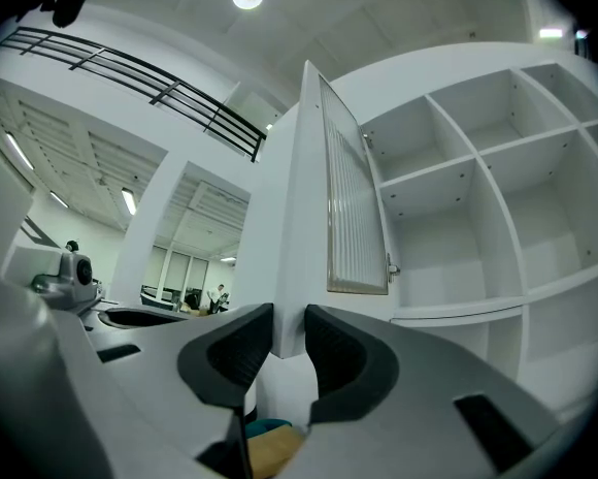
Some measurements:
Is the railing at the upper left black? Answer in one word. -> Yes
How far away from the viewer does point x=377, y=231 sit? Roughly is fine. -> Around 29 centimeters.
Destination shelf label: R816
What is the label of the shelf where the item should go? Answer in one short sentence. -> The item should go to the shelf labelled R816.
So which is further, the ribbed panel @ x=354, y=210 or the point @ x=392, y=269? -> The point @ x=392, y=269.
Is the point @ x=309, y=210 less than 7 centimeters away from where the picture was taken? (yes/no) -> No.
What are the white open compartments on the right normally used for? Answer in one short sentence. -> They are normally used for storing or displaying things.
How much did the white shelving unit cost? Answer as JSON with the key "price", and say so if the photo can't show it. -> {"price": "can't tell from the photo"}
